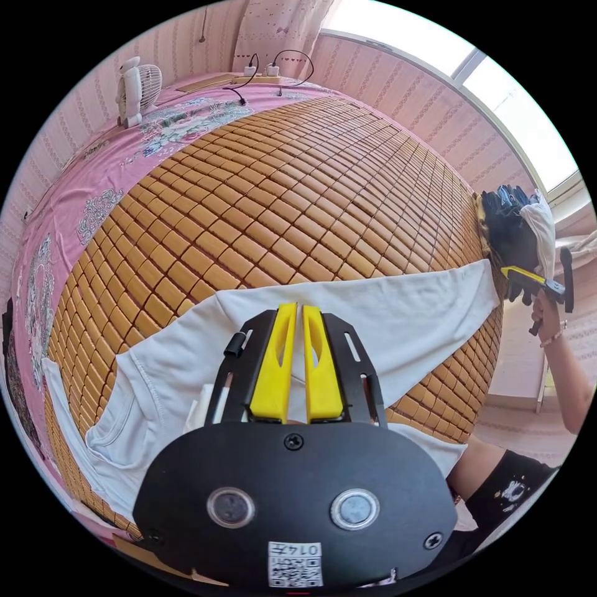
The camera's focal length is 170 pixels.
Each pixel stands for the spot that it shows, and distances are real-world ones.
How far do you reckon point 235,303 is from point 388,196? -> 0.32 m.
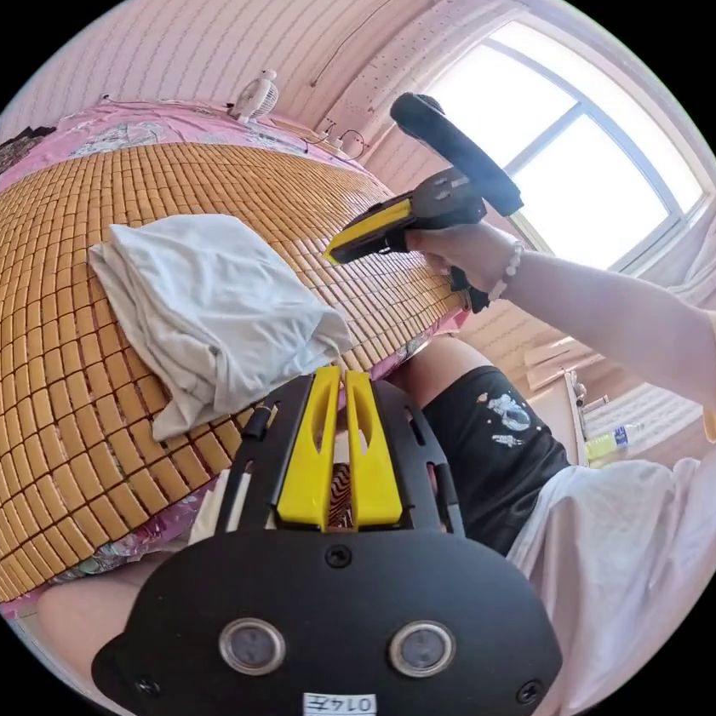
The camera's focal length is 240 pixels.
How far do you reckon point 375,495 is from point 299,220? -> 0.57 m.
